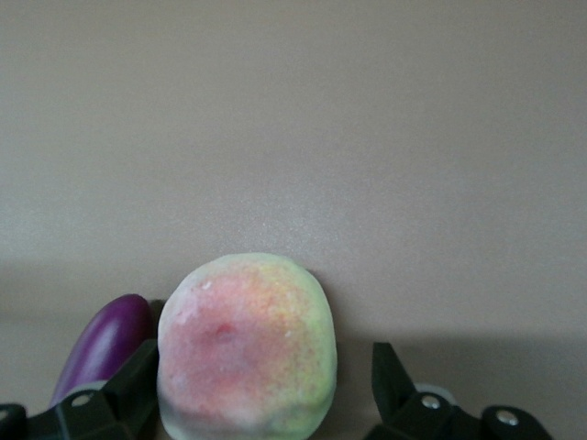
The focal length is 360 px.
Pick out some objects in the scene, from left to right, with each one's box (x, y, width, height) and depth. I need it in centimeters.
purple eggplant: [50, 294, 105, 113], 16.2 cm
peach: [158, 253, 179, 187], 11.6 cm

